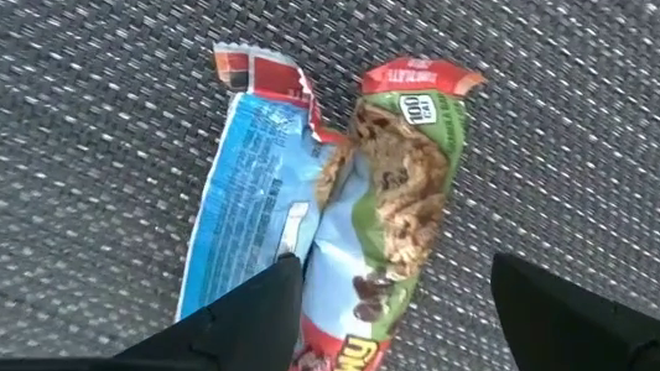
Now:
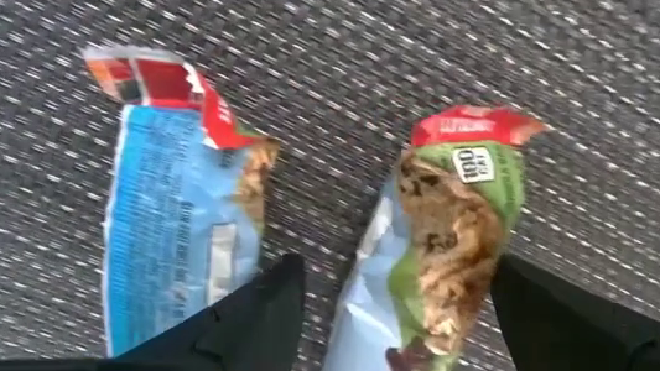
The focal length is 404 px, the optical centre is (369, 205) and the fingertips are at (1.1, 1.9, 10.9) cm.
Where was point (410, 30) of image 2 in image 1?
[424, 14]
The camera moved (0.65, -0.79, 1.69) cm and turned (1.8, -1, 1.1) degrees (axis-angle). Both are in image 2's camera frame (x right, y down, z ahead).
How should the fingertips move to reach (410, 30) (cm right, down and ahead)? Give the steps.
Same point in image 1: (424, 14)
Lens distortion: small
With the camera's turn undone = (424, 14) rotated by (-1.8, 1, -1.1) degrees = (427, 28)
Disparity in x = 427 - 410 = 17 px
Pixels from centre = 427 - 369 = 58 px
Depth = (focal length * move right - pixels from centre * move ahead) / disparity = (404 * 0.65 - 58 * 1.69) / 17 = (262.6 - 98.02) / 17 = 164.58 / 17 = 9.7 cm
Right of the camera = (x - centre x) * depth / focal length = (410 - 369) * 9.7 / 404 = 1.0 cm
Down from the camera = (y - centre y) * depth / focal length = (30 - 205) * 9.7 / 404 = -4.2 cm
Offset = (right, down, depth) - fingertips = (1.0, -4.2, 9.7) - (1.1, 1.9, 10.9) = (-0.1, -6.1, -1.2) cm
Is that point where the fingertips would close? no
